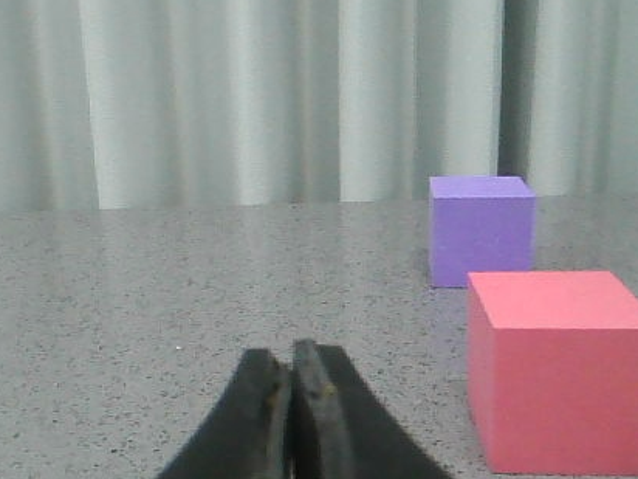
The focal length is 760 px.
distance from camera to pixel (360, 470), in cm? ~8.0 cm
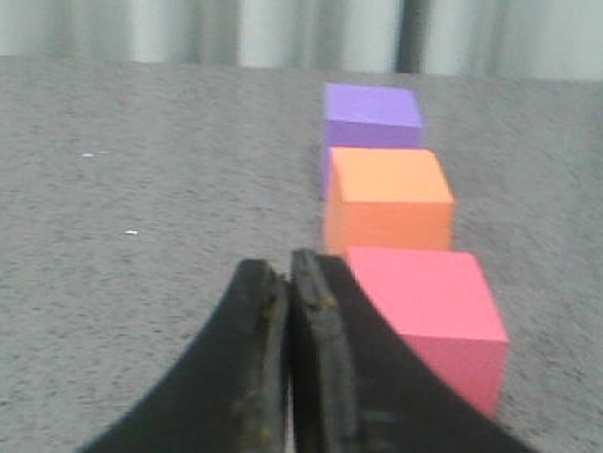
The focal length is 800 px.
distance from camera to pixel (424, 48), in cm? ~74.5 cm
